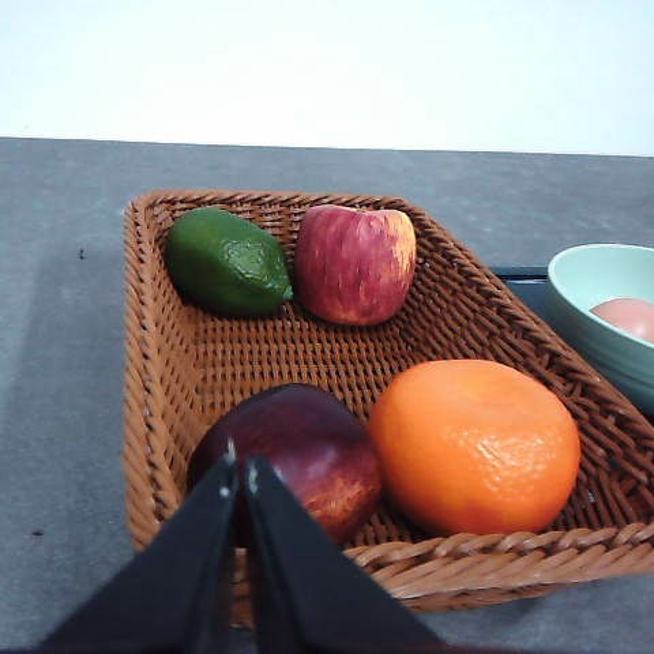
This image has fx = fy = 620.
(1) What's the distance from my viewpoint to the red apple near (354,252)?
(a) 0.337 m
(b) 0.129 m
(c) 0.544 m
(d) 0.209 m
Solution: a
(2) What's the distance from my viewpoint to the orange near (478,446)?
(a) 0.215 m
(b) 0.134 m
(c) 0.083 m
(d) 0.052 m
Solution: a
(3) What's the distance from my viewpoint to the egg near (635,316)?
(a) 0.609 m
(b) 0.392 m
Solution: b
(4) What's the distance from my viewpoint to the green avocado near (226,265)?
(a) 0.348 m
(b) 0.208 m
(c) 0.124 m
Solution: a
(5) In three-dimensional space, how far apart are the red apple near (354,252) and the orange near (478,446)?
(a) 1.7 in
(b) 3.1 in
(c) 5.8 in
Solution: c
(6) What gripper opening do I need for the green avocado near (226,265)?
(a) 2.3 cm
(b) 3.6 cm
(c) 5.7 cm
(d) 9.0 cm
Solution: c
